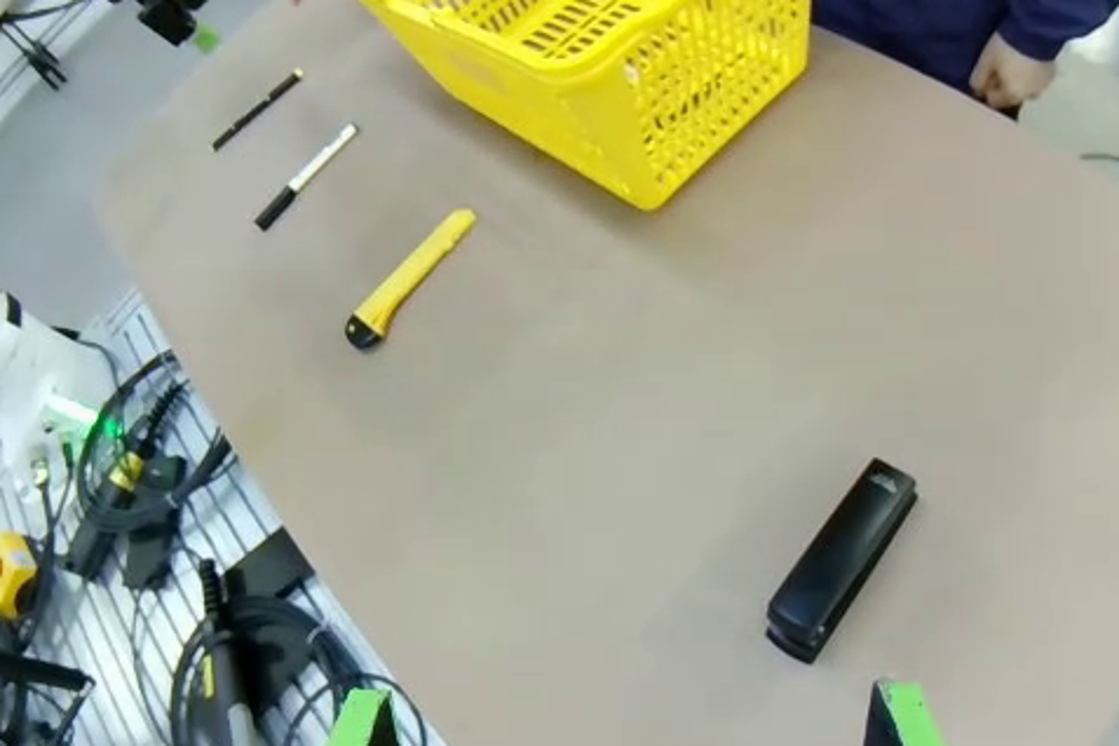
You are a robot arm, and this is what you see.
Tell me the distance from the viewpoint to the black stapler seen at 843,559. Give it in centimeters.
That's 43.8 centimeters.
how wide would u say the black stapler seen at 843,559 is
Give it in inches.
That'd be about 1.3 inches.
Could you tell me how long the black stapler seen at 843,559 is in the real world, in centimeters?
It comes to about 11.5 centimeters.
